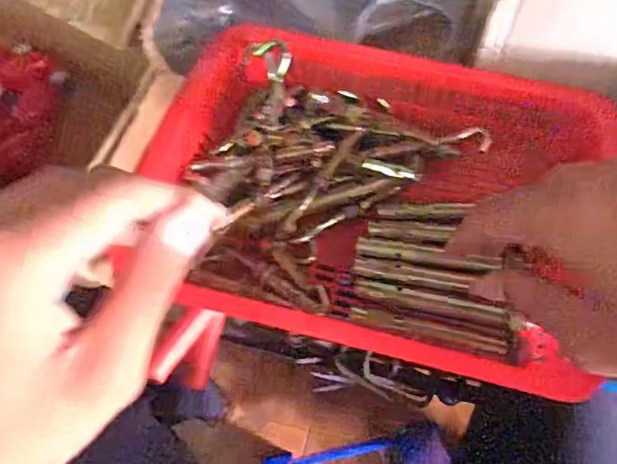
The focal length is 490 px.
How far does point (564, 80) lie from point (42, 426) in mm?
337

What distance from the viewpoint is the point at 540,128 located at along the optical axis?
0.318 m

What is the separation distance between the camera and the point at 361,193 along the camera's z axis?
0.343 metres

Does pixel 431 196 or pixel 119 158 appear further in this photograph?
pixel 431 196

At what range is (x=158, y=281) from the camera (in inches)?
7.93

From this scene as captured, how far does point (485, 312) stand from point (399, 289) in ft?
0.184

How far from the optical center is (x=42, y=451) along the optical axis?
18.0 cm

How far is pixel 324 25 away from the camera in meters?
0.386

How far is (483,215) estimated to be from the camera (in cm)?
31.7

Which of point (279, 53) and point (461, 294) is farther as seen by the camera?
point (279, 53)

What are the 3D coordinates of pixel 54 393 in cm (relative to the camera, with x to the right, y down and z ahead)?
(-8.5, 5.5, 17.6)

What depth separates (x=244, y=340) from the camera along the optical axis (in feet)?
3.387

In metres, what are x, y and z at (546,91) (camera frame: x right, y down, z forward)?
(0.162, -0.095, 0.322)

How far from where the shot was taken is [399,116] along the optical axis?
1.163 ft

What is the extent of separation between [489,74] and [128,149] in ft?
0.804

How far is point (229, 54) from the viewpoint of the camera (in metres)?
0.352

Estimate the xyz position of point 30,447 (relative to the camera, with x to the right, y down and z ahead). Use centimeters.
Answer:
(-9.3, 7.3, 17.6)

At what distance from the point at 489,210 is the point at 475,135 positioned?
0.189 ft

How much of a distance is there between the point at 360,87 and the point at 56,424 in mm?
283

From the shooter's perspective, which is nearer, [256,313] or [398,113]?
[256,313]

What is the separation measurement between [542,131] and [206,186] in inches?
8.71
